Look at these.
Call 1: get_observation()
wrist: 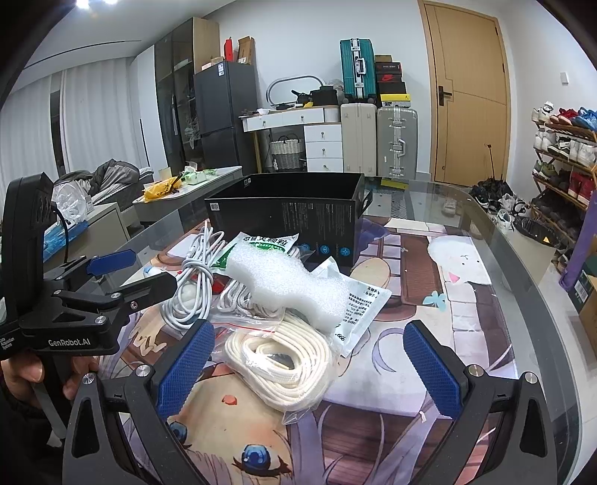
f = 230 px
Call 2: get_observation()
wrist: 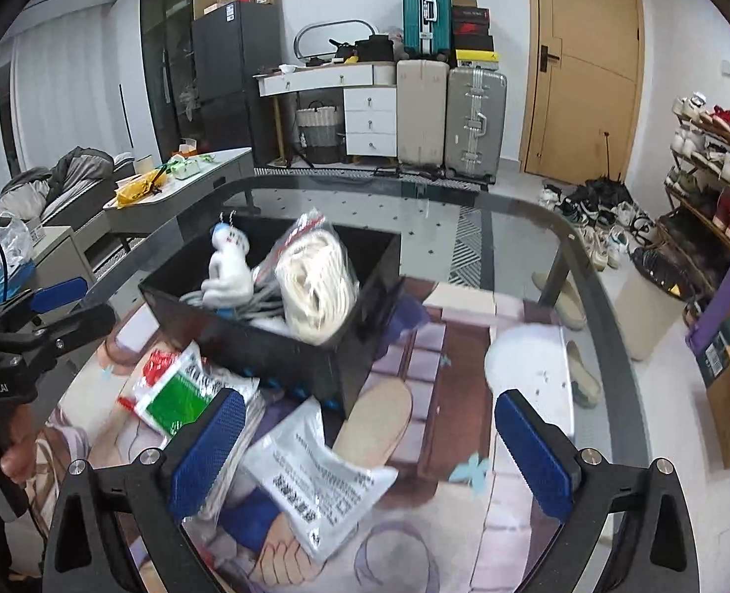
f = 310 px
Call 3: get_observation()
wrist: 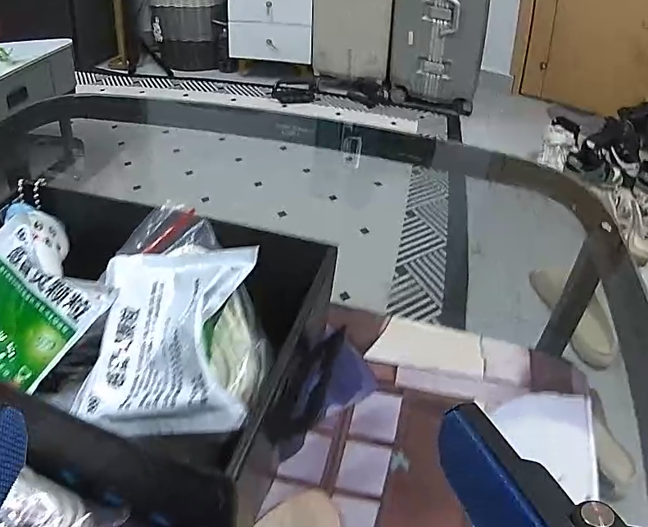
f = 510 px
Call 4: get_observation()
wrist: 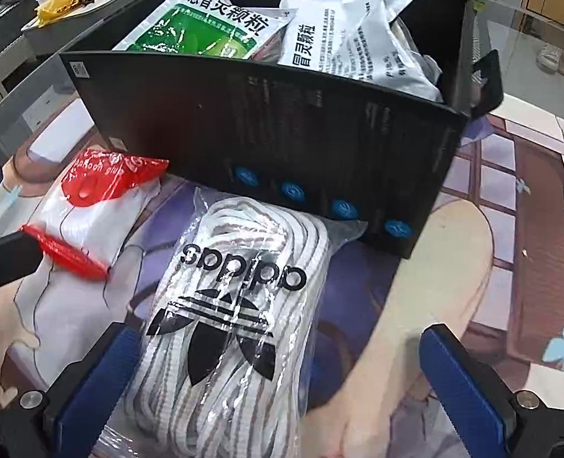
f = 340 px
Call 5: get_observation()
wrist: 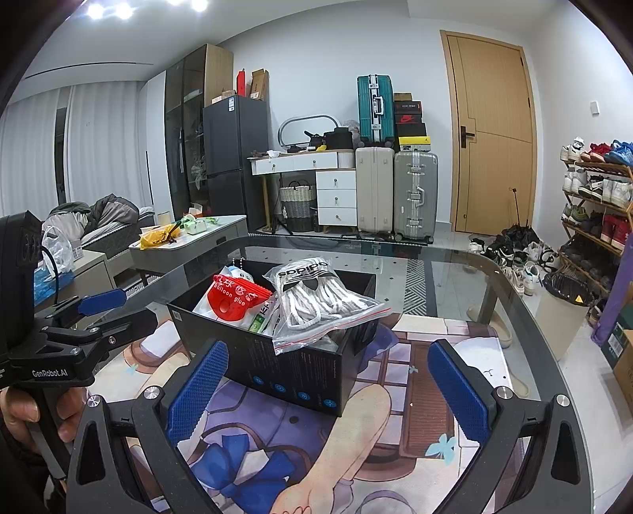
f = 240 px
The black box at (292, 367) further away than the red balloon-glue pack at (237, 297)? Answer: no
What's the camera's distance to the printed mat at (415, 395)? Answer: 186mm
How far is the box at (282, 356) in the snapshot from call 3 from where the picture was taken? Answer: 166mm
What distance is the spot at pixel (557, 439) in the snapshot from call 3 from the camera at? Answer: 234mm
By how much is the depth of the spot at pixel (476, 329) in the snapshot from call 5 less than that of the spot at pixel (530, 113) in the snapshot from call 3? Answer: 1758mm
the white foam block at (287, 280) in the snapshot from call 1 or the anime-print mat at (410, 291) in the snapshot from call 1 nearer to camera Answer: the white foam block
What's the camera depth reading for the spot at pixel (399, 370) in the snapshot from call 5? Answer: 217mm
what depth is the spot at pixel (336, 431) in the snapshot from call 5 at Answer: 161mm
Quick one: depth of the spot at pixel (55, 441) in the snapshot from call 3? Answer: 149mm
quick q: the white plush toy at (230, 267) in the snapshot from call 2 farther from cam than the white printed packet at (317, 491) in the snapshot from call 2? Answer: yes
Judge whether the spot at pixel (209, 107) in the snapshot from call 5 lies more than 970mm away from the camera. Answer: yes
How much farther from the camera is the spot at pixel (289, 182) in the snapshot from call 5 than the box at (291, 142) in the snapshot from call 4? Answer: 2366mm
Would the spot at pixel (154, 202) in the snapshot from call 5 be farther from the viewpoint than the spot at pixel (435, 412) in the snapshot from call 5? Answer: yes
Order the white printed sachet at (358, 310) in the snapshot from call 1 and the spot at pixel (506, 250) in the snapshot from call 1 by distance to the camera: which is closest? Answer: the white printed sachet at (358, 310) in the snapshot from call 1
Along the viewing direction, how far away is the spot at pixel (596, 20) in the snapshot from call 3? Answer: 1882mm
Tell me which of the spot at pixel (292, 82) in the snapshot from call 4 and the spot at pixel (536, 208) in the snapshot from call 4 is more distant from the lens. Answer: the spot at pixel (536, 208) in the snapshot from call 4
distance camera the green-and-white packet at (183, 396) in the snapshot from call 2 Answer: 165mm
